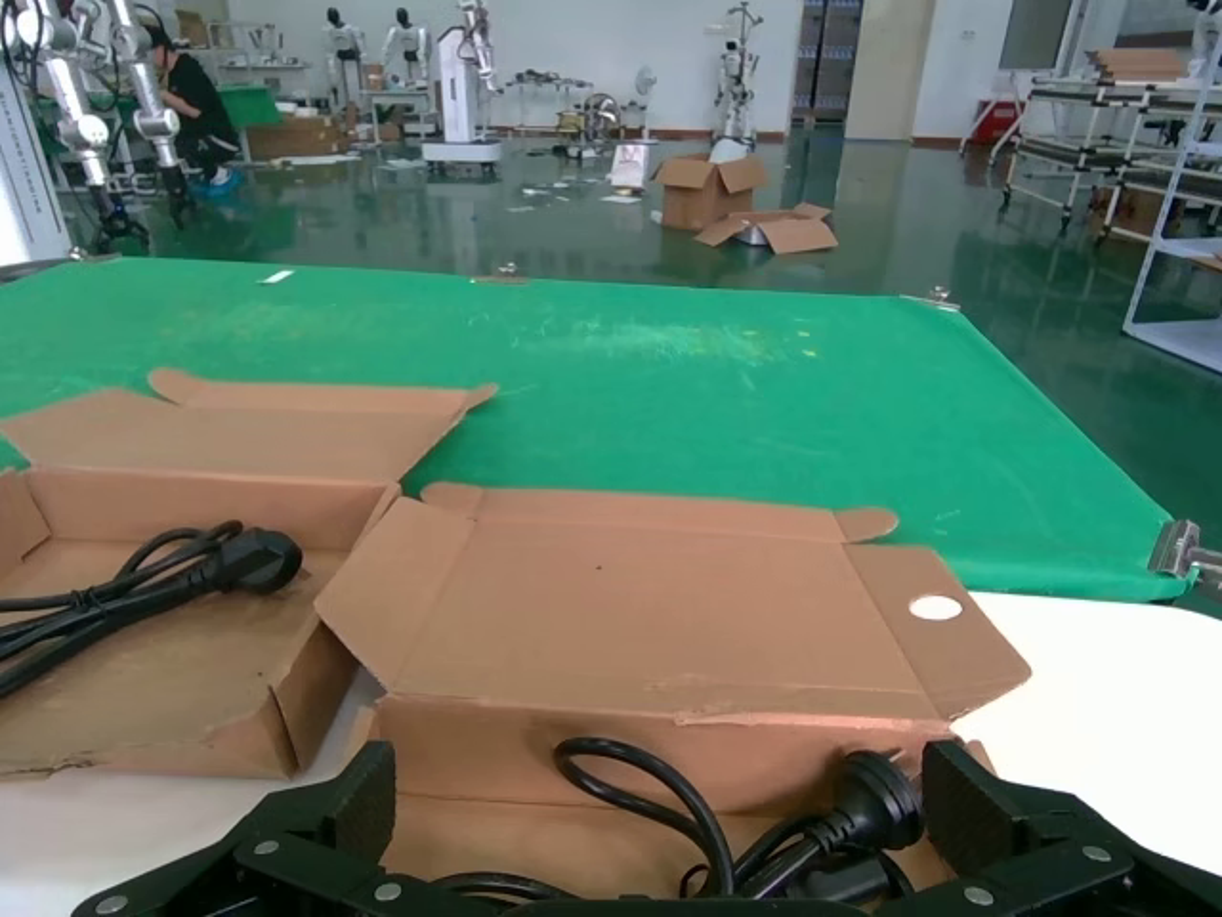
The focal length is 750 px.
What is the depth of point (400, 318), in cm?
83.0
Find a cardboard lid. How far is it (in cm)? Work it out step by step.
Pixel: (205, 428)
Opposite edges: (18, 415), (443, 434)
Apparent size = sqrt((443 - 18)**2 + (434 - 415)**2) = 425 px
Real size ~ 29.4 cm
Distance from the camera = focal length * real size / apparent size = 750 * 29.4 / 425 = 51.9 cm
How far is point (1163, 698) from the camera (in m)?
0.38
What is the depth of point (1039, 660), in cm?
40.2
